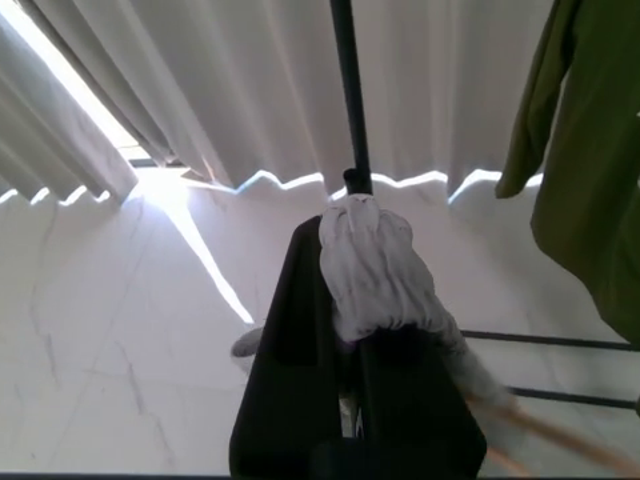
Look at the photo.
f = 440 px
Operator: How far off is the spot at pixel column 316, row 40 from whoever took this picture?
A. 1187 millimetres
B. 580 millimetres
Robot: A.
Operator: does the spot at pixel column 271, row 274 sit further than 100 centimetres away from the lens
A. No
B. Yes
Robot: B.
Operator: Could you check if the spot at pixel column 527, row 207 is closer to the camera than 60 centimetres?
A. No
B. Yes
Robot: A.
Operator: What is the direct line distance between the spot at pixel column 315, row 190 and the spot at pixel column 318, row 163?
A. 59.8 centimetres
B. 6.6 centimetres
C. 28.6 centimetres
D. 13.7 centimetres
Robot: D.
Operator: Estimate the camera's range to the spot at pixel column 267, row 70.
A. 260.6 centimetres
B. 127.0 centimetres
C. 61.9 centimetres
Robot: B.
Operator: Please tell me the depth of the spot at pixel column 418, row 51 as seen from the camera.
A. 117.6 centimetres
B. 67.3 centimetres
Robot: A.
